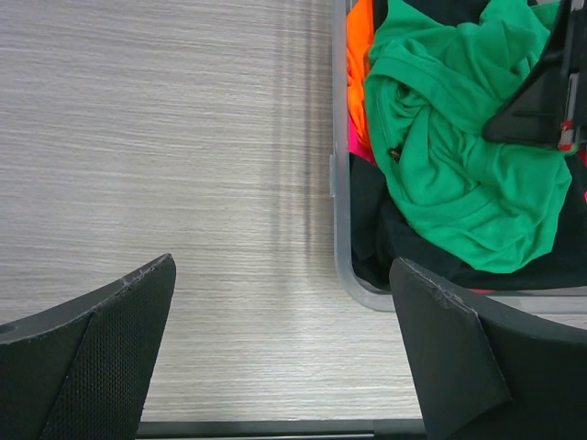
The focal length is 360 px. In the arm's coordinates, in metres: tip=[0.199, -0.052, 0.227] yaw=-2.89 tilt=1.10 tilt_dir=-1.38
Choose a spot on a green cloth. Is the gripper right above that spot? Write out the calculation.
Green cloth: pixel (486, 201)
Spot straight below the gripper: (264, 287)
Gap right in the image ~ 0.188 m
Gap up in the image ~ 0.070 m
Image right, in the arm's axes = (cos(yaw), sin(yaw)) = (cos(-2.89), sin(-2.89)) = (-0.969, -0.249)
Image up, in the arm's axes = (-sin(yaw), cos(yaw)) = (0.249, -0.969)
Move = gap right * image right + gap up * image up = 0.188 * (-0.969, -0.249) + 0.070 * (0.249, -0.969) = (-0.165, -0.115) m
New position = tip + move = (0.199, -0.052) + (-0.165, -0.115) = (0.034, -0.167) m
Length of the move = sqrt((-0.165)**2 + (-0.115)**2) = 0.201 m
Lined up (within 0.02 m)? 0.201 >= 0.02, so no
